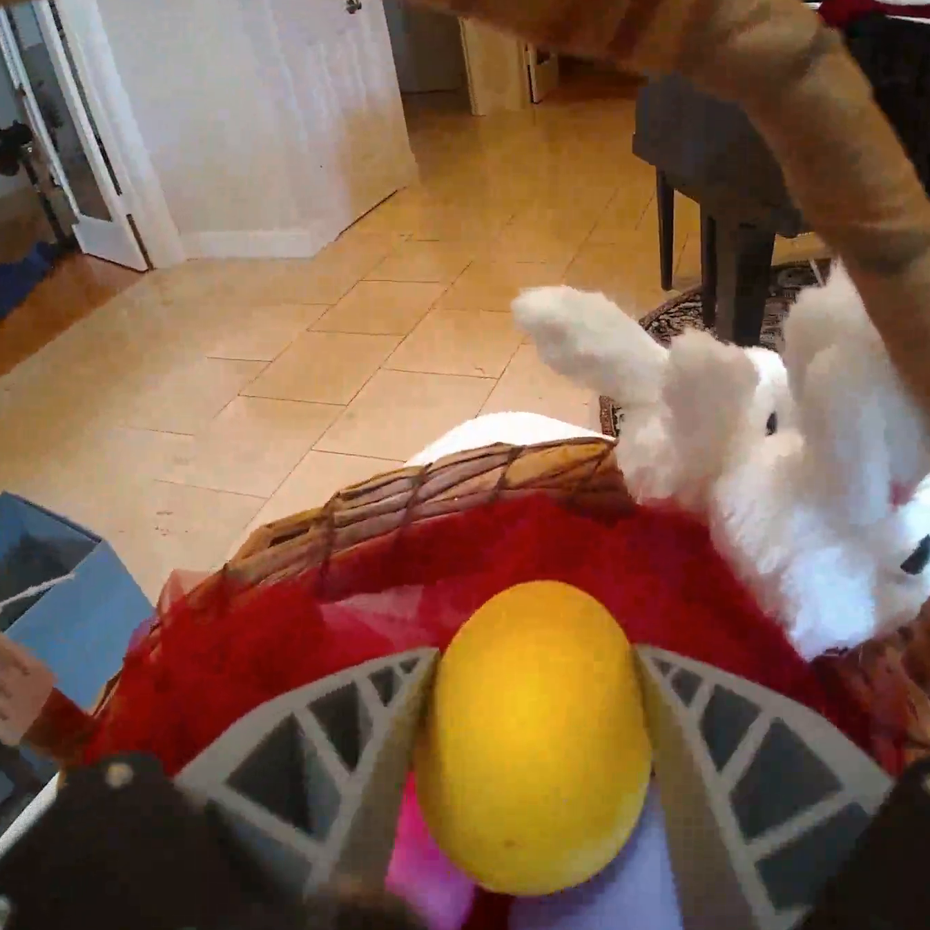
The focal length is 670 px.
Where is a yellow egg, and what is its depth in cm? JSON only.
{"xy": [535, 737], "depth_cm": 10.6}
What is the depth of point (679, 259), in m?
2.35
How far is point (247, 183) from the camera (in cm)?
269.7
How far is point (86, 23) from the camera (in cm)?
231.5
